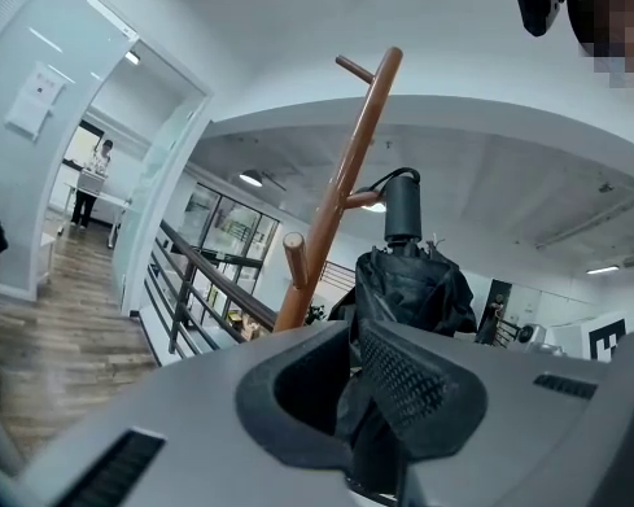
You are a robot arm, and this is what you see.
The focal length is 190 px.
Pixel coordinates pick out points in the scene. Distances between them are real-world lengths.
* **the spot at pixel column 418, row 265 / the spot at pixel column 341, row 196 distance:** 13.4 cm.
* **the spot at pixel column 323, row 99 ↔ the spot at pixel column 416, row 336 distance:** 132.0 cm.
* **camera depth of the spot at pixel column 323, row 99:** 97.8 cm.
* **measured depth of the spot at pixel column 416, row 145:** 258.2 cm.
